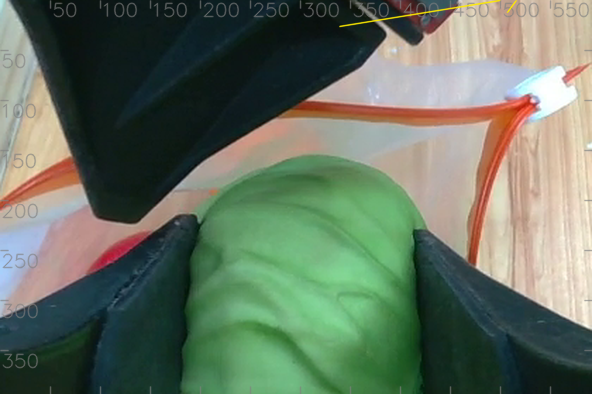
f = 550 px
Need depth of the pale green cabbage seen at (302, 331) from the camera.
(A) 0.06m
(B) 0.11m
(B)

